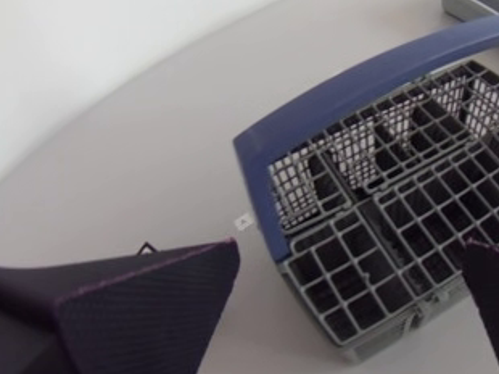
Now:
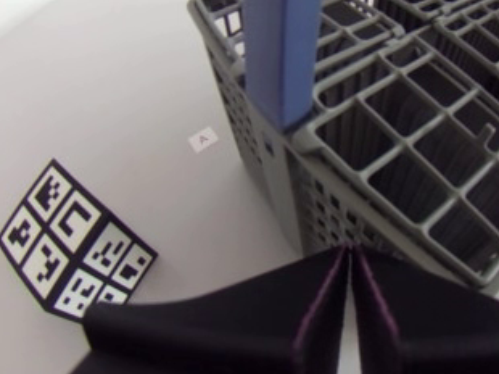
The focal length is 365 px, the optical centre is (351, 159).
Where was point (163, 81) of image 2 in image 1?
[213, 176]
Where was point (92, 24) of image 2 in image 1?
[152, 122]
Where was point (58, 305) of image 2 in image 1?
hidden
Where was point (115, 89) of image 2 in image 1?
[178, 181]
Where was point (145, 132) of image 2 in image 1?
[203, 216]
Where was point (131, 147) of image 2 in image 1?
[194, 226]
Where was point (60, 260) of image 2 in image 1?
hidden
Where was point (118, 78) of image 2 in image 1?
[179, 172]
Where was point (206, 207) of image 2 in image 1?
[247, 267]
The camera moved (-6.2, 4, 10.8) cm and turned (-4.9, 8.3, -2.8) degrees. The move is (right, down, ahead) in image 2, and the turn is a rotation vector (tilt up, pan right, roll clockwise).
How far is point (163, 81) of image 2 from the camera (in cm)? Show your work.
Same point in image 1: (213, 176)
Lens distortion: too large to triangulate
Estimated depth ~ 26.2 cm
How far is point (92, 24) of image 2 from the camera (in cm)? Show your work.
Same point in image 1: (152, 122)
Lens distortion: too large to triangulate
Estimated depth ~ 30.6 cm
